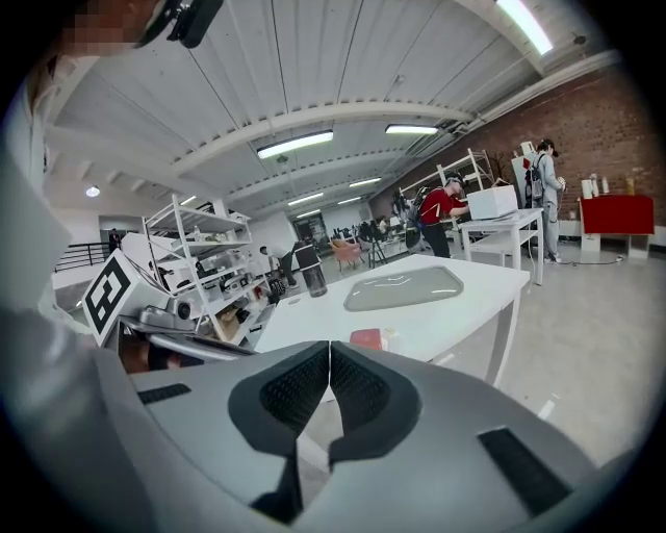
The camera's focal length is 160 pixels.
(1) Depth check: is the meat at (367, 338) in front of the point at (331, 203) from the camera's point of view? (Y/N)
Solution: Y
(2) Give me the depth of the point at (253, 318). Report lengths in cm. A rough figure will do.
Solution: 220
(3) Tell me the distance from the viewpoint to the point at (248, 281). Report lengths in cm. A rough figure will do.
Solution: 288
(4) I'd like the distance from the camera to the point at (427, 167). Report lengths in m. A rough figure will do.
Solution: 3.85
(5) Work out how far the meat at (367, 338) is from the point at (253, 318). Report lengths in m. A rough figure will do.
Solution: 2.39
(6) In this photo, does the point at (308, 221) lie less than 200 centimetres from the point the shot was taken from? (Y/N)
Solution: N
